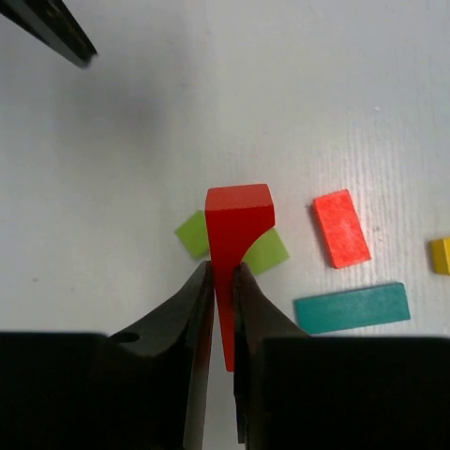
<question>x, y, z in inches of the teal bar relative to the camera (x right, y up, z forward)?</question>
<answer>(3.7, -2.0, 9.9)</answer>
